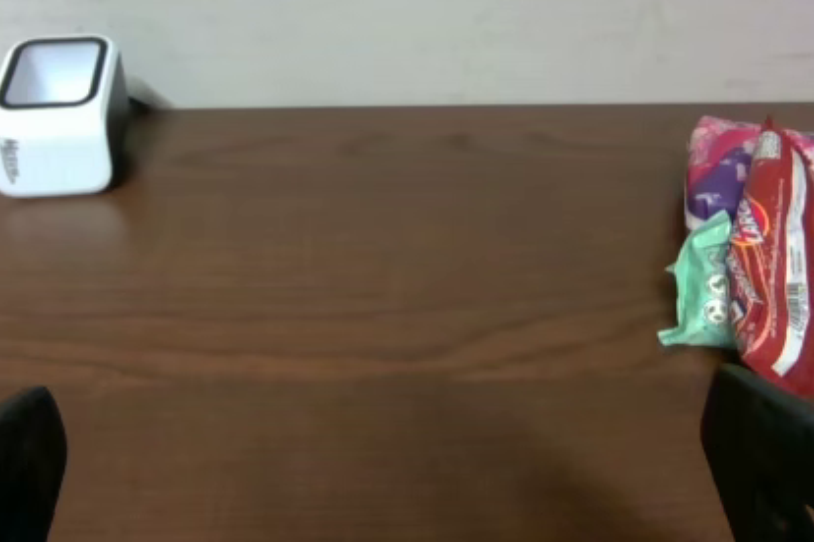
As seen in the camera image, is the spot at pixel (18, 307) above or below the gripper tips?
Above.
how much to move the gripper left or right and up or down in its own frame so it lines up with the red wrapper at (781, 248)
199 millimeters to the right / 76 millimeters down.
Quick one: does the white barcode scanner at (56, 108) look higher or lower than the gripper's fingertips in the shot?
Higher.
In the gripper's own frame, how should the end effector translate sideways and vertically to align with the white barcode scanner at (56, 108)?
222 millimeters to the left / 54 millimeters down.
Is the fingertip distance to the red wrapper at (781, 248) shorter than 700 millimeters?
Yes.
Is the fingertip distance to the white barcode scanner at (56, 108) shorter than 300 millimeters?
No.
